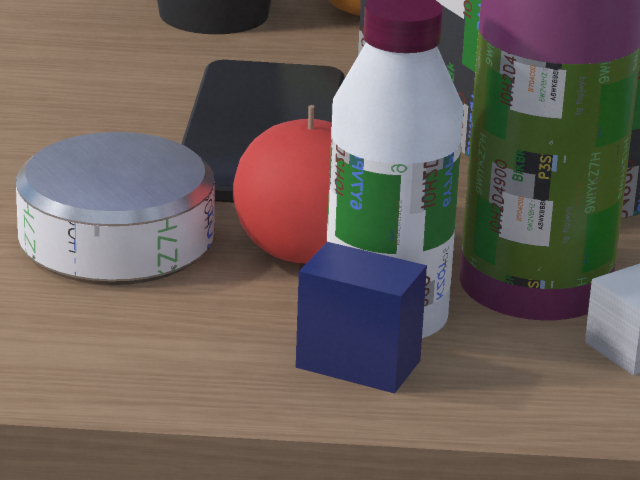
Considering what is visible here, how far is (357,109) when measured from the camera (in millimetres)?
771

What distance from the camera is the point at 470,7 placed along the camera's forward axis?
3.067ft

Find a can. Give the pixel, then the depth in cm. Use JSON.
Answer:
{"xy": [115, 208], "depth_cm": 82.9}

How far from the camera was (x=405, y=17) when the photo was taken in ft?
2.491

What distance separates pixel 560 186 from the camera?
80.1cm

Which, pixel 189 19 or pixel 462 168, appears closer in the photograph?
pixel 462 168

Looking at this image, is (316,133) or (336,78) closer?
(316,133)

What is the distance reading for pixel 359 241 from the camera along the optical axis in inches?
31.19

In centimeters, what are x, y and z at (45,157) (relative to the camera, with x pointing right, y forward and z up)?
(-11.9, 86.9, 3.6)

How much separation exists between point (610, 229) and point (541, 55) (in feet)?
0.292

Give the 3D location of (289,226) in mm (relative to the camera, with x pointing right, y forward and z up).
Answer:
(-13, 834, 6)

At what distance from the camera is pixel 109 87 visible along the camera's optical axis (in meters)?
1.023

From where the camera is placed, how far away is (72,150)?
0.876 metres

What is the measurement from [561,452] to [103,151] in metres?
0.255

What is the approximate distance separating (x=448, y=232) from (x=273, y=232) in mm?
80

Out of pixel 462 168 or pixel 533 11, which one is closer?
pixel 533 11

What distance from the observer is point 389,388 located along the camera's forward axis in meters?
0.776

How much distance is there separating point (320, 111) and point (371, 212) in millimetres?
210
